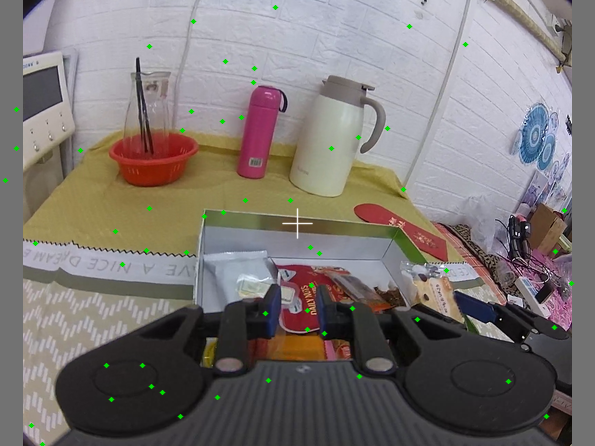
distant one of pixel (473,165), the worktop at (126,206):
pixel (473,165)
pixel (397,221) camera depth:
548 mm
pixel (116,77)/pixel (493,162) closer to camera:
pixel (116,77)
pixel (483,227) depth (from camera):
779 mm
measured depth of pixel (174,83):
438 mm
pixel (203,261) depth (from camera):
281 mm
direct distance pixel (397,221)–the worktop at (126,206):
538 mm
